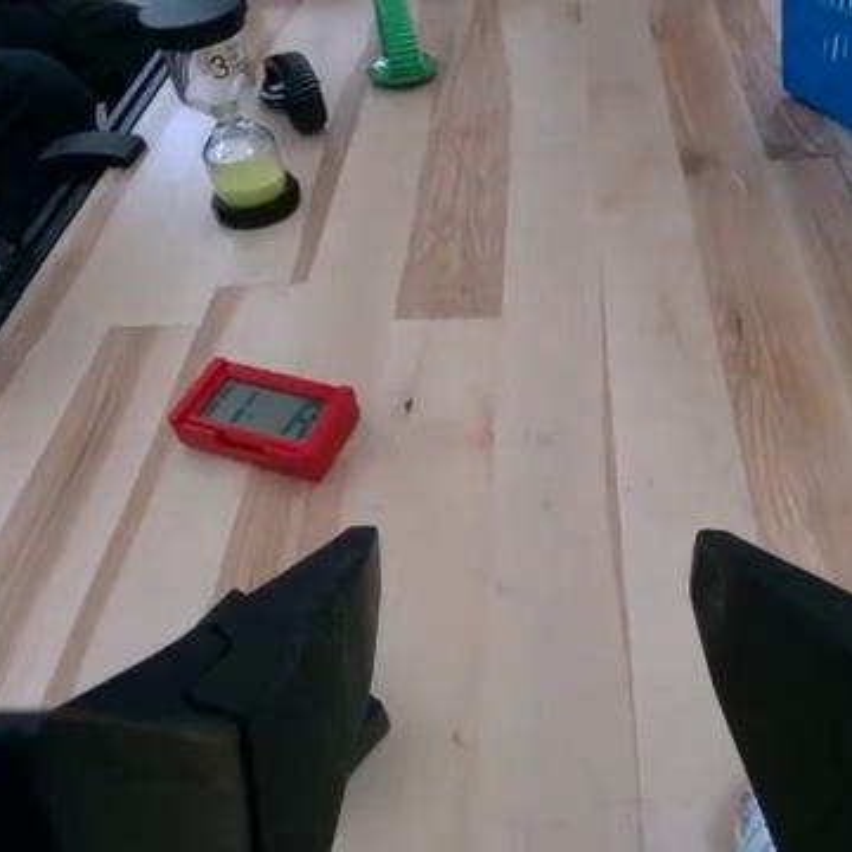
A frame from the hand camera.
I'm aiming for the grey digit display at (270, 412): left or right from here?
Left, as far as I can tell.

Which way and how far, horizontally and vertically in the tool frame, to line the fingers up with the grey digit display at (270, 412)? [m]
It's 0.083 meters left and 0.039 meters down.

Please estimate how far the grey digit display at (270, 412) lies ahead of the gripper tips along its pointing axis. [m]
Around 0.178 meters forward.

